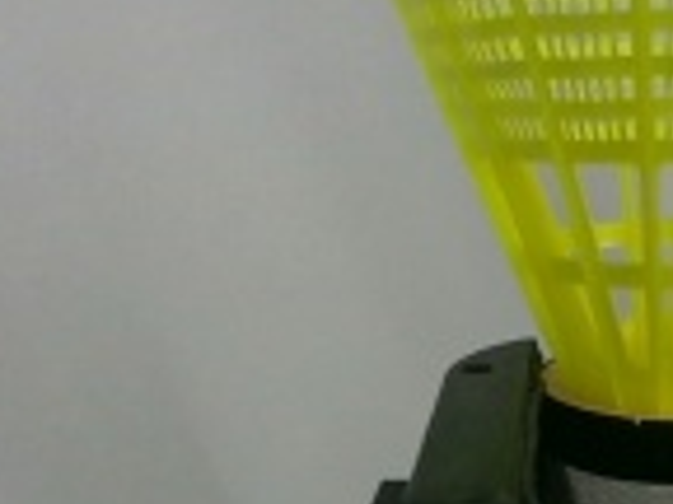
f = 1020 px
**Question:** Which is nearer to the camera, would you say: the spot at column 600, row 128 or the spot at column 39, row 268?
**Answer:** The spot at column 600, row 128

**Question:** How far does the camera sit from the spot at column 81, row 221? Roughly is fine. Spell it out.
**Answer:** Two hundred fourteen millimetres

**Question:** camera to the spot at column 81, row 492 distance pls
Roughly is fine. Spell it out.
**Answer:** One hundred ninety-nine millimetres

**Question:** what depth is the spot at column 151, row 254 at
Roughly is fine. Spell it out.
**Answer:** Two hundred fourteen millimetres

**Question:** How far is the spot at column 264, row 119 from me, looking through this camera? Roughly is fine. Spell it out.
**Answer:** Two hundred twenty-five millimetres

